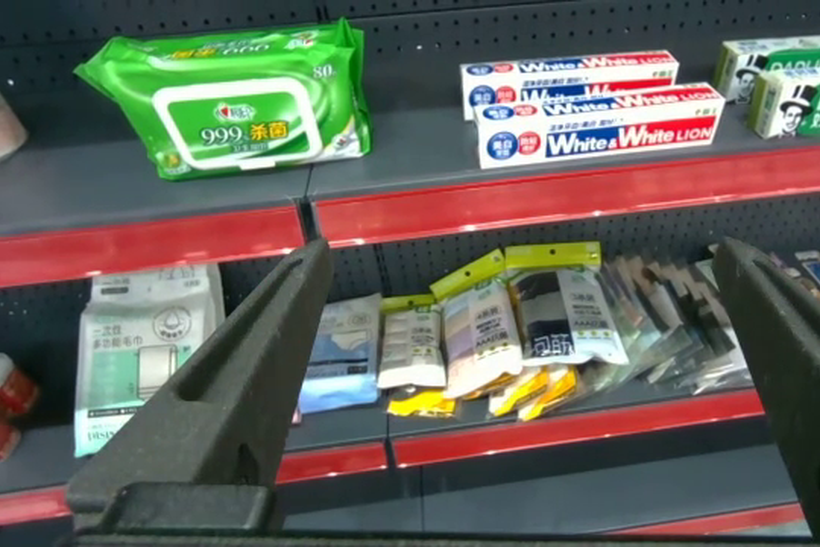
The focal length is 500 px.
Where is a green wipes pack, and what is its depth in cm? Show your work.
Pixel: (242, 101)
Endpoints: (123, 110), (361, 91)
Size in pixels = √((361 − 123)² + (110 − 91)²) = 239 px
Actual size ≈ 18.3 cm
Depth = focal length × actual size / size in pixels = 500 × 18.3 / 239 = 38.3 cm
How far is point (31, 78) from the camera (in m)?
0.59
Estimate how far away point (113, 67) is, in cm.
37.1
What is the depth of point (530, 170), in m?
0.42
